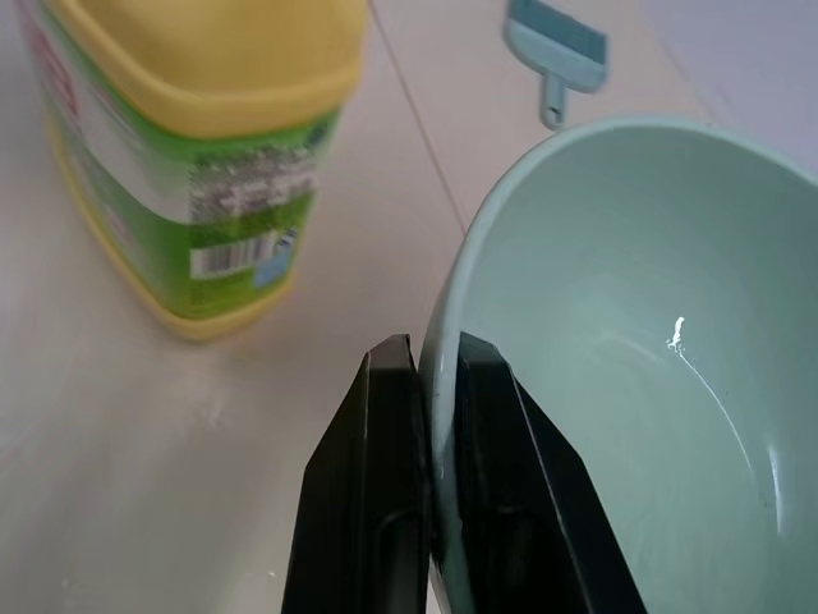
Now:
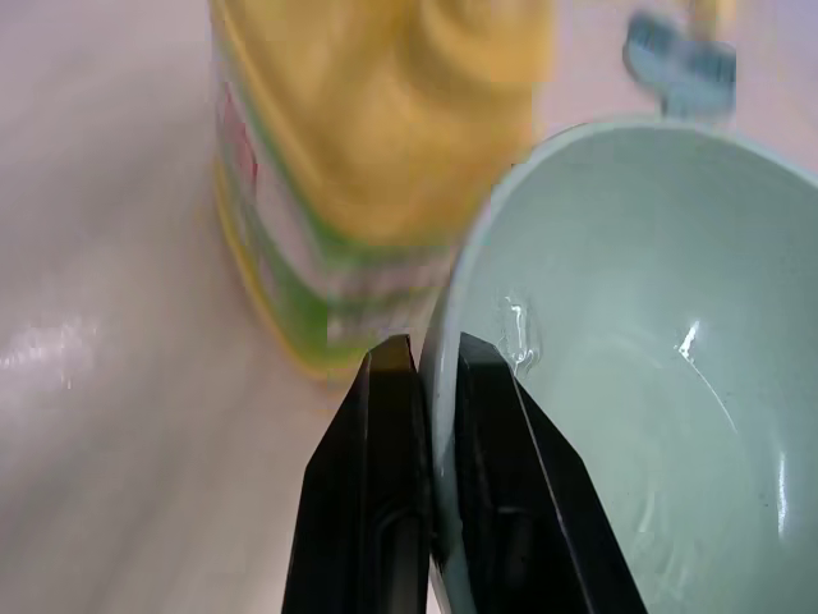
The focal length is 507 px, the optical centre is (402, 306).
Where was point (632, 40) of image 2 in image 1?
[513, 20]
